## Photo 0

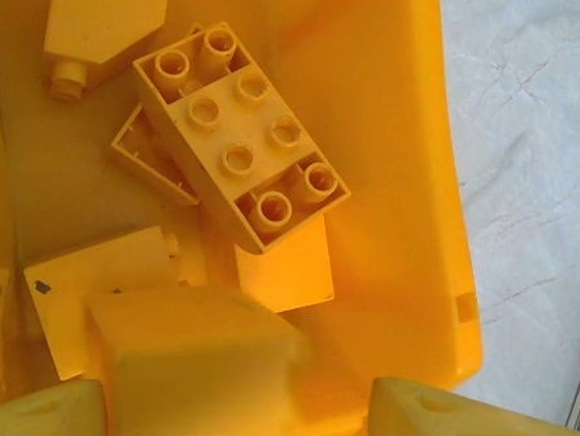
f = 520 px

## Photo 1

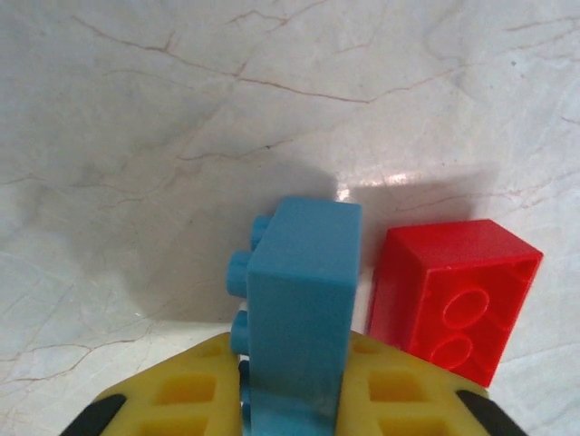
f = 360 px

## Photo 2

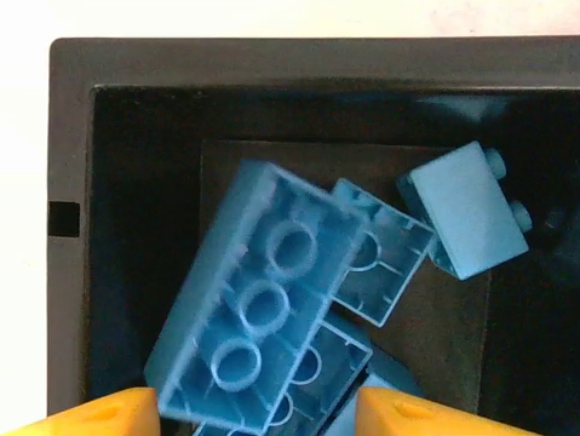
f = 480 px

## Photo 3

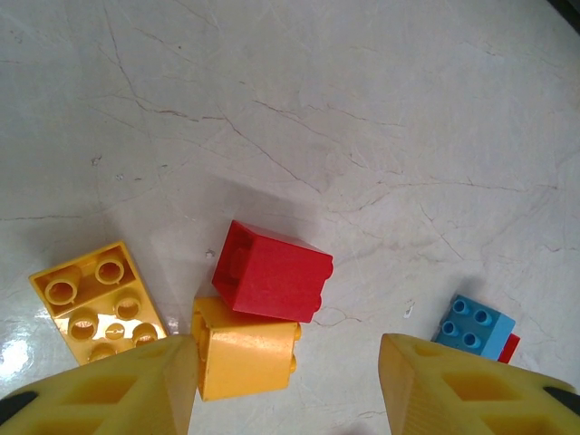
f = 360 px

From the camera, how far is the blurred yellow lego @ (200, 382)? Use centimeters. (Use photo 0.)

10.5

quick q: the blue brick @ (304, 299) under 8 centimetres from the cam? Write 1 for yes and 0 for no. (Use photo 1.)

1

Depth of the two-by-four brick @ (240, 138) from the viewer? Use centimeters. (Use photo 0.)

14.0

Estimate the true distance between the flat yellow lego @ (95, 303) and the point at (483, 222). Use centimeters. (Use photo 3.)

23.6

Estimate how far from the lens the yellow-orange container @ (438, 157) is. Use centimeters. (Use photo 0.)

13.5

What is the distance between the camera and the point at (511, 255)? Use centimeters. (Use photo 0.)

25.0

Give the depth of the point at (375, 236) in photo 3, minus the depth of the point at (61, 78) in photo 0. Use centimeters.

6.6

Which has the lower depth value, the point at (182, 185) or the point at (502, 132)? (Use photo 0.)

point at (182, 185)

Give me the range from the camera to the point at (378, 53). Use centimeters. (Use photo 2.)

8.4

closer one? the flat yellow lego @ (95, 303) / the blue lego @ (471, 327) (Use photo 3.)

flat yellow lego

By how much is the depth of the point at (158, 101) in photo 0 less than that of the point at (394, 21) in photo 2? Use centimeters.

2.2

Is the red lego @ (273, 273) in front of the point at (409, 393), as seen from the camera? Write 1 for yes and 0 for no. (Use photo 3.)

0

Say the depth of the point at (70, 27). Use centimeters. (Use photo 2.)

16.9

